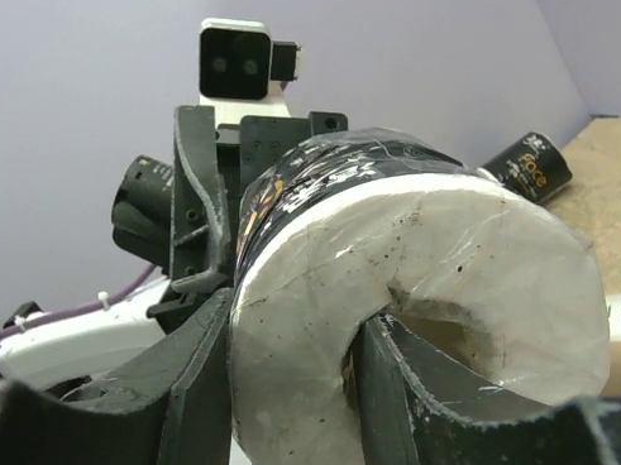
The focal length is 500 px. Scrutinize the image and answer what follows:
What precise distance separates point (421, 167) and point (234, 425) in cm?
7.9

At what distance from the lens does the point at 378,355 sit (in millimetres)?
99

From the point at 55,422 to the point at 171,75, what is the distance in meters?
0.698

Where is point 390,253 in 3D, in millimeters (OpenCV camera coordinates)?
(18, 5, 112)

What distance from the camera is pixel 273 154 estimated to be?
277mm

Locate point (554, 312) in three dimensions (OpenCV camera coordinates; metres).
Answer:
(0.059, 0.019, 0.120)

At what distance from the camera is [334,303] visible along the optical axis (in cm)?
11.4

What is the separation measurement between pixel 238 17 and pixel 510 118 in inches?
19.57

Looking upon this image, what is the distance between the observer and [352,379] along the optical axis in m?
0.123

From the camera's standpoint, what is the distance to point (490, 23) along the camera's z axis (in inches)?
32.66

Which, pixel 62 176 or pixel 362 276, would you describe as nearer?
pixel 362 276

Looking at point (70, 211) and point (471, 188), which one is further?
point (70, 211)

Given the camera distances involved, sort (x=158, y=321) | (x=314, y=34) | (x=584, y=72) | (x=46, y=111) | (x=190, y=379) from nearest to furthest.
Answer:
1. (x=190, y=379)
2. (x=158, y=321)
3. (x=46, y=111)
4. (x=314, y=34)
5. (x=584, y=72)

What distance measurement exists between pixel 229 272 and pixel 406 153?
0.291 feet

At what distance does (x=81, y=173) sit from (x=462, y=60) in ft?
2.028

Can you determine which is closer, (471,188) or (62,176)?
(471,188)

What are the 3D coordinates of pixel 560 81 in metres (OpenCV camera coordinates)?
(0.448, -0.270, 0.896)

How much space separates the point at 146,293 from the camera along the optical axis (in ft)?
1.380

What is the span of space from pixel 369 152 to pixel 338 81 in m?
0.664

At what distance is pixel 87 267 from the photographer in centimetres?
69.2

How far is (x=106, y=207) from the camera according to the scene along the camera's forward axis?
68.2 centimetres

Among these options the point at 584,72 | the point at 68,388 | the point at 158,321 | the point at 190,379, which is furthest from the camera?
the point at 584,72

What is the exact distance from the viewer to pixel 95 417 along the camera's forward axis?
44 millimetres
